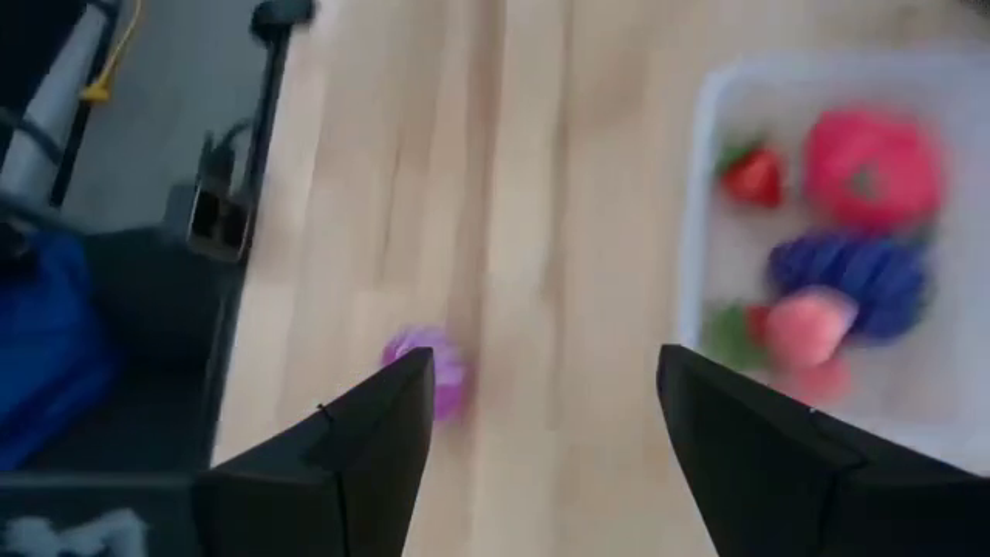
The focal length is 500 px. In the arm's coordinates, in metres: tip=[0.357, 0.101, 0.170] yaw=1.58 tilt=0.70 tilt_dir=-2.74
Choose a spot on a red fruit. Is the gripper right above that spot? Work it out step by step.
Red fruit: pixel (874, 186)
Going straight down, the gripper lands at: (615, 399)
Offset right in the picture ~ 0.122 m
Offset up in the picture ~ 0.089 m
Picture right, in the arm's axes = (cos(yaw), sin(yaw)) = (cos(1.58), sin(1.58)) = (-0.009, 1.000)
Picture up, in the arm's axes = (-sin(yaw), cos(yaw)) = (-1.000, -0.009)
Move = offset right * picture right + offset up * picture up = 0.122 * (-0.009, 1.000) + 0.089 * (-1.000, -0.009) = (-0.090, 0.121) m
Goal = tip + move = (0.357, 0.101) + (-0.090, 0.121) = (0.267, 0.222) m
Distance to move = sqrt((-0.090)**2 + 0.121**2) = 0.151 m
Lined up (within 0.02 m)? 0.151 >= 0.02, so no
